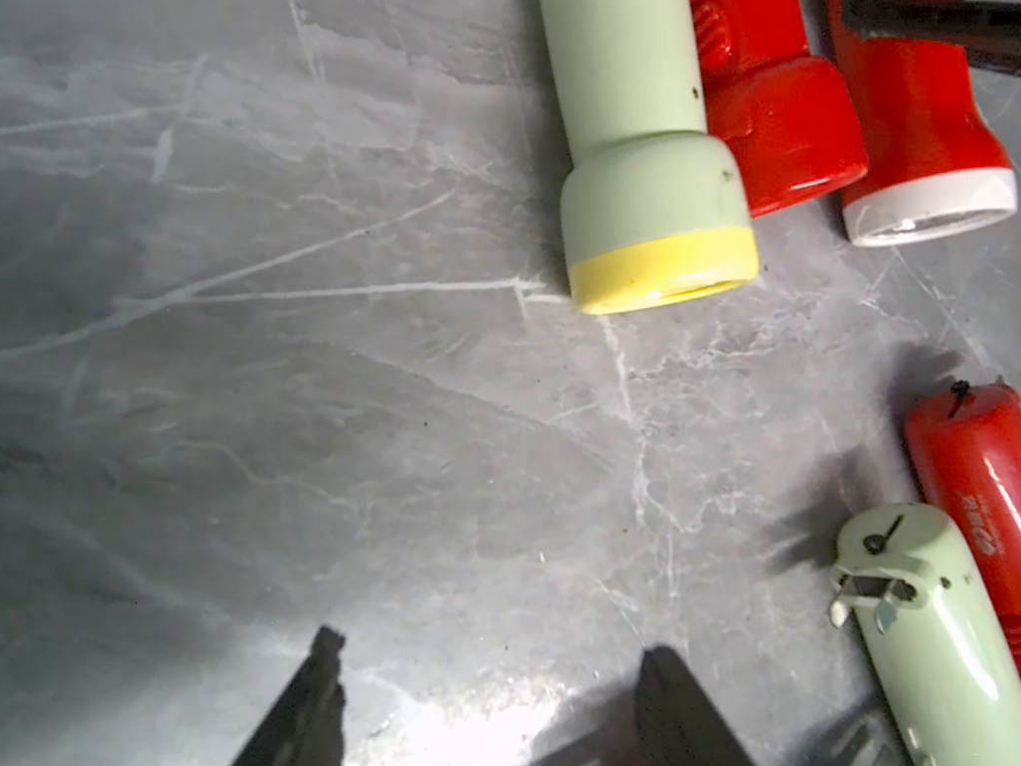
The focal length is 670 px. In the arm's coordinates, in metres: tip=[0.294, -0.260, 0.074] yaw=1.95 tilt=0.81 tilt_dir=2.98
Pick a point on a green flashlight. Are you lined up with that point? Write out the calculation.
Green flashlight: pixel (943, 654)
Going straight down, the gripper lands at: (374, 599)
Error right in the image ≈ 0.160 m
Error up in the image ≈ -0.024 m
Image right, in the arm's axes = (cos(yaw), sin(yaw)) = (cos(1.95), sin(1.95)) = (-0.370, 0.929)
Image up, in the arm's axes = (-sin(yaw), cos(yaw)) = (-0.929, -0.370)
Move = error right × image right + error up × image up = 0.160 × (-0.370, 0.929) + (-0.024) × (-0.929, -0.370) = (-0.037, 0.158) m
Goal = tip + move = (0.294, -0.260) + (-0.037, 0.158) = (0.257, -0.102) m
Length of the move = √((-0.037)² + 0.158²) = 0.162 m
Lined up (within 0.02 m)? 0.162 ≥ 0.02, so no
